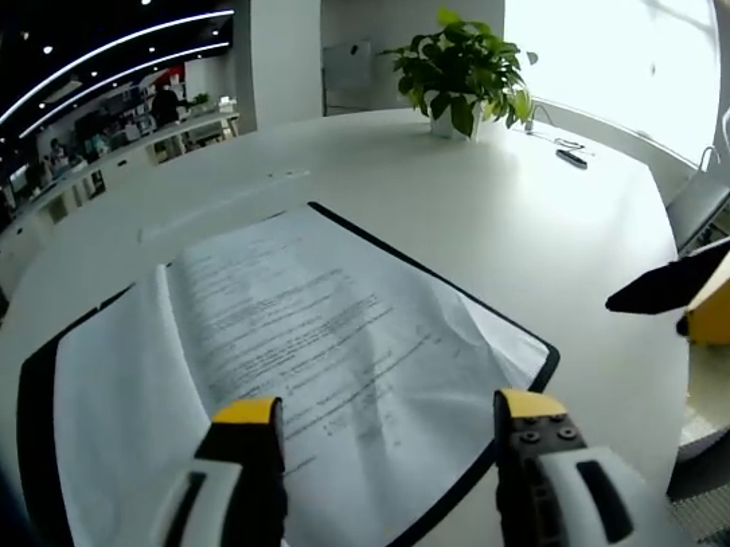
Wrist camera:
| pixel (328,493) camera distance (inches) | 4.0 |
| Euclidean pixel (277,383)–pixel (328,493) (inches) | 2.7 |
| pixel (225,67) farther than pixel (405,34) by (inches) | 106.2 |
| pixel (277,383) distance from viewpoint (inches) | 5.9 |
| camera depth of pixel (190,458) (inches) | 4.3 |
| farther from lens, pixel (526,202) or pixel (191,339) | pixel (526,202) |
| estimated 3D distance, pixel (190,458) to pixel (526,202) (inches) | 18.0 |
